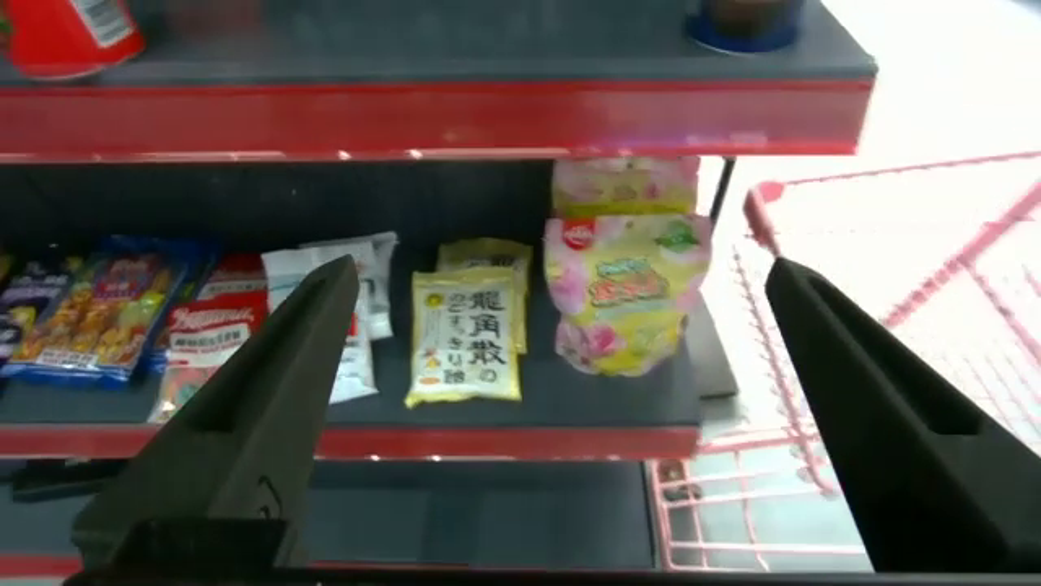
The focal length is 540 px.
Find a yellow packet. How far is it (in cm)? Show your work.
Location: (472, 332)
Endpoints: (413, 338), (509, 335)
Span in the image = √((509 - 413)² + (338 - 335)²) = 96 px
Physical span ≈ 11.6 cm
Depth = focal length · physical span / span in the image = 540 · 11.6 / 96 = 65.2 cm
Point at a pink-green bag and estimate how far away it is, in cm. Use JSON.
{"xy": [627, 267], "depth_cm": 54.3}
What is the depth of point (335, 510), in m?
0.923
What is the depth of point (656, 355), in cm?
62.5
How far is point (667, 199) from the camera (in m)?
0.607
